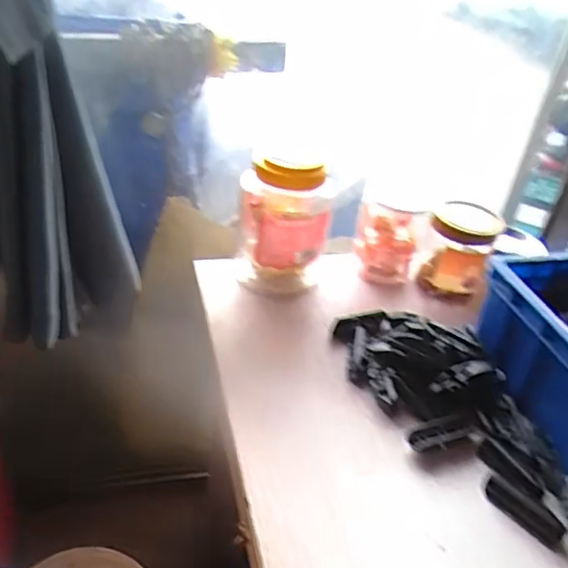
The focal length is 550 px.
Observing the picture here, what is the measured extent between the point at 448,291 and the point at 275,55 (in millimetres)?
494

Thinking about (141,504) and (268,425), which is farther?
(141,504)

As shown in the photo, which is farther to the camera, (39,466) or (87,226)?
(39,466)

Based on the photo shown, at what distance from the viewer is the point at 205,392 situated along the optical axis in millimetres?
1224

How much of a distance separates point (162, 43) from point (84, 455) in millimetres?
896

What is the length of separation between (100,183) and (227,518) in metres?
0.890

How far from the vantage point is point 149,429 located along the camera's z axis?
125.4 cm

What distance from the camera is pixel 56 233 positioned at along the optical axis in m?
0.702

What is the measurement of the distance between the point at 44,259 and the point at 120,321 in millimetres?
478

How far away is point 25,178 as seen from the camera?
2.151 ft

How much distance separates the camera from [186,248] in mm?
1070

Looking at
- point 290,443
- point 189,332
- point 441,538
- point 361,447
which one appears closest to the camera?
point 441,538

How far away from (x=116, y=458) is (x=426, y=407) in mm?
930

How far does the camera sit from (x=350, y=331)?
2.044 feet

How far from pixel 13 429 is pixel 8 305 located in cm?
55.7

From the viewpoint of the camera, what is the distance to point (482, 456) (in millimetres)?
515

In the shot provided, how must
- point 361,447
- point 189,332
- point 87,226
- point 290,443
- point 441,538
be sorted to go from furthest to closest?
point 189,332 → point 87,226 → point 290,443 → point 361,447 → point 441,538

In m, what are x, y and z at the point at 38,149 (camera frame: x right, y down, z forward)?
(-0.281, -0.153, 0.629)

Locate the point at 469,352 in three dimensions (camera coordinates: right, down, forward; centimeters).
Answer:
(18.8, 7.0, 56.3)

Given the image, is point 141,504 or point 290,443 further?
point 141,504

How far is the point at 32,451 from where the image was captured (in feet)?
4.033

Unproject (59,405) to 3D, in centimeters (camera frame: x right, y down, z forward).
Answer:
(-50.5, 27.4, 122.2)

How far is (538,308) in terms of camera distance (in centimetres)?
51.8
